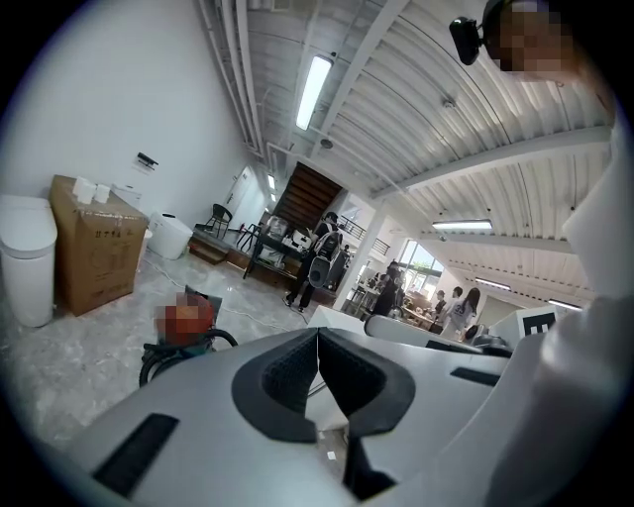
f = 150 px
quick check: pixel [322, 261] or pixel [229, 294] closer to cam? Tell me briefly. Should be pixel [229, 294].
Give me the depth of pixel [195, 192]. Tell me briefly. Estimated at 2.16 m.
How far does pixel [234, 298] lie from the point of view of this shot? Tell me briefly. Its depth is about 1.68 m.
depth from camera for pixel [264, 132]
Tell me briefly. About 2.53 m from the camera.
